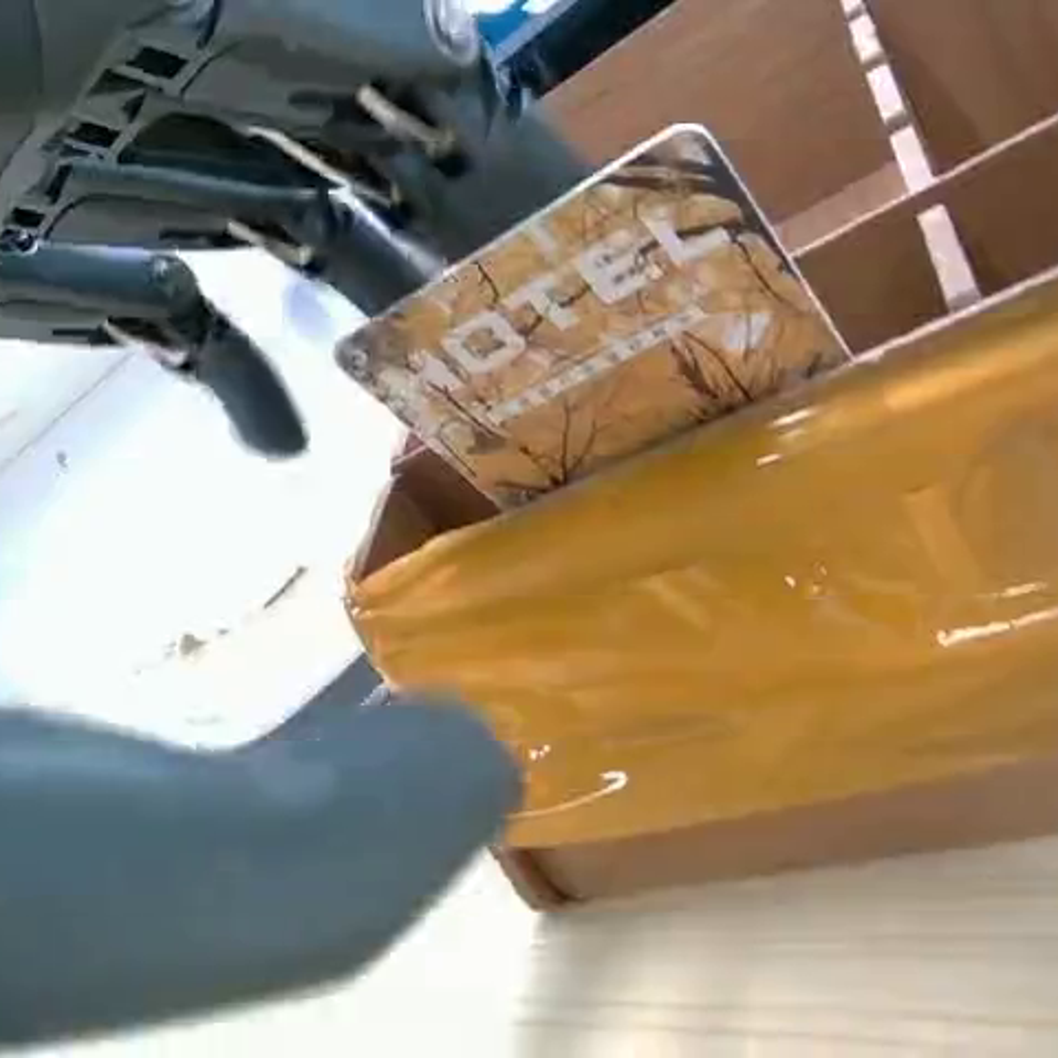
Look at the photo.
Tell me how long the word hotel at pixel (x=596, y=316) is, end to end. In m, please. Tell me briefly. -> The estimated length of the word hotel at pixel (x=596, y=316) is 0.054m.
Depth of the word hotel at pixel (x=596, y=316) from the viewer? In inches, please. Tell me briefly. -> The depth of the word hotel at pixel (x=596, y=316) is 4.6in.
